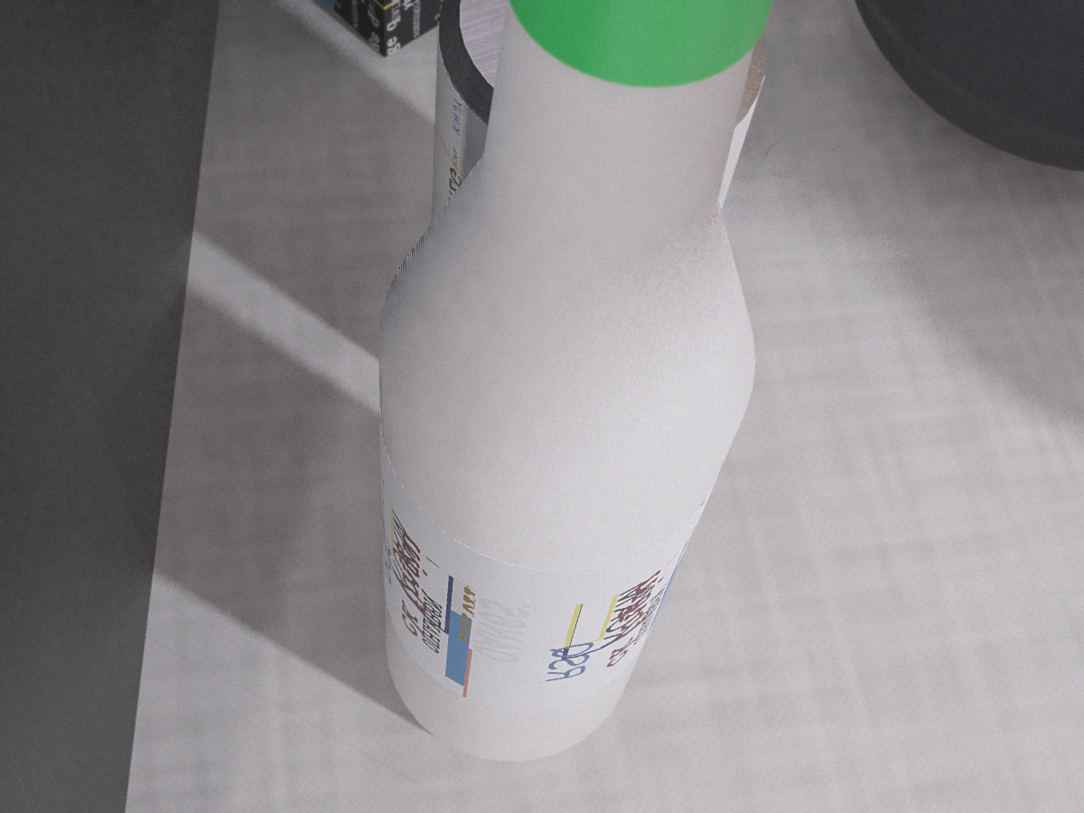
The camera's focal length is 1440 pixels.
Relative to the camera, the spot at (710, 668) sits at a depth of 34.9 cm.
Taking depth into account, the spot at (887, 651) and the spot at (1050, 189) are 16.2 cm apart.
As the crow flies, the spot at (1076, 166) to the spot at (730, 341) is 23.1 cm.
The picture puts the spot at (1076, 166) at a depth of 39.9 cm.
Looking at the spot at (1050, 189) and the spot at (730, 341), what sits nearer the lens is the spot at (730, 341).
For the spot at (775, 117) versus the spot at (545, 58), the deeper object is the spot at (775, 117).
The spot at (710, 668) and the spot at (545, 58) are 22.0 cm apart.
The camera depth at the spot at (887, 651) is 35.5 cm.
